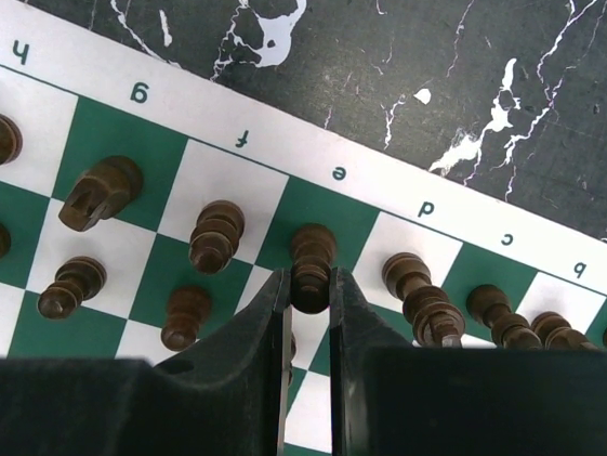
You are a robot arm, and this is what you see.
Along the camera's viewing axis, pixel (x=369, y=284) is 18.6cm out.
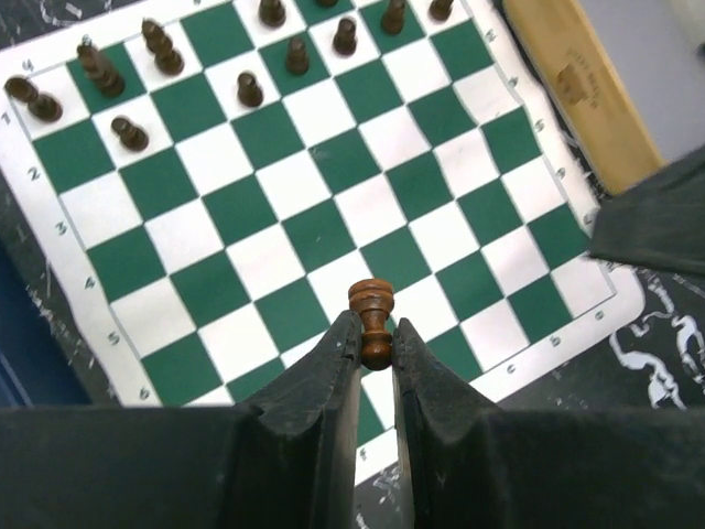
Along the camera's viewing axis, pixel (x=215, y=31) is 31.5cm out.
